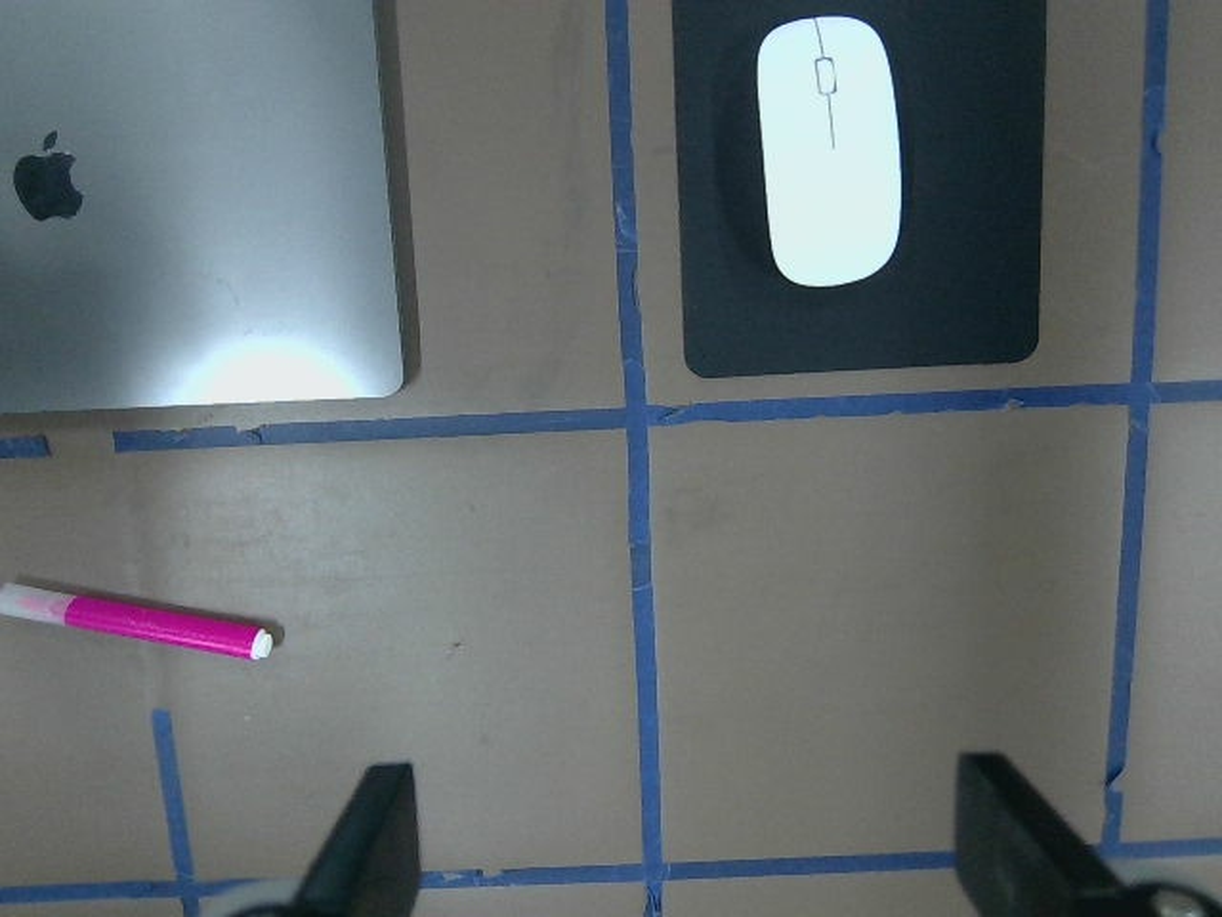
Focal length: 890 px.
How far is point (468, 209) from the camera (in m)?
0.404
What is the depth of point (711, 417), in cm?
42.1
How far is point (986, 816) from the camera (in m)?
0.133
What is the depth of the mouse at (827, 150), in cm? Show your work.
True size ≈ 5.8 cm
Opposite edges: (762, 156), (897, 145)
Size in the image = √((897 − 762)² + (156 − 145)²) = 135 px
Distance = focal length × true size / size in the image = 890 × 5.8 / 135 = 38.2 cm
